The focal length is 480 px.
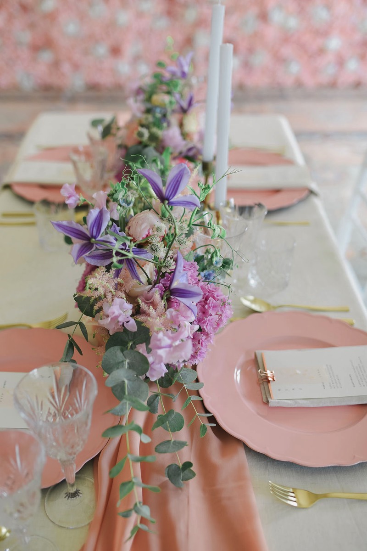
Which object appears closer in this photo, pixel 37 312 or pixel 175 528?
pixel 175 528

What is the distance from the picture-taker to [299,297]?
117cm

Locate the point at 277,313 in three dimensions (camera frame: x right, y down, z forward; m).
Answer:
(0.21, 0.09, 1.09)

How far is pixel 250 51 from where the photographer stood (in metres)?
4.41

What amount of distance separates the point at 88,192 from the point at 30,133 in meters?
0.71

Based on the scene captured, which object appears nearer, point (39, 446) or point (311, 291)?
point (39, 446)

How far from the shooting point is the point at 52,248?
135 centimetres

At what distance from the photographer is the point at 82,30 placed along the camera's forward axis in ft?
13.9

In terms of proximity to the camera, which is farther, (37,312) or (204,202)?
(204,202)

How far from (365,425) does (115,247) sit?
0.53 meters

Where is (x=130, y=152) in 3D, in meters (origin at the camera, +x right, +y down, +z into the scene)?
(-0.15, -0.35, 1.37)

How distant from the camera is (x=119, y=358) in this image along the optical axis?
0.76 metres

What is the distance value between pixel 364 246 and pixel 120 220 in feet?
7.55

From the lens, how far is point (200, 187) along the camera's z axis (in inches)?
32.4

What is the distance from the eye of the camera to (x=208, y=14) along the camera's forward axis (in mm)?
4137

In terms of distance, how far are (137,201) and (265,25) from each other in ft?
12.6

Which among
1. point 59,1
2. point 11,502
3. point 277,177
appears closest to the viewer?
point 11,502

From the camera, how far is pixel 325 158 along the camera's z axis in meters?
3.71

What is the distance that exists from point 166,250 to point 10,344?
421 millimetres

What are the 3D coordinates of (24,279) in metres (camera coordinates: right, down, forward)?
(-0.41, 0.01, 1.24)

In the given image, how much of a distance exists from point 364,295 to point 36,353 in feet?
4.96

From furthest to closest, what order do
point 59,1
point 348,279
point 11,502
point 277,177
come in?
point 59,1 → point 277,177 → point 348,279 → point 11,502

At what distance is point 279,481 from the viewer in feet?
2.55
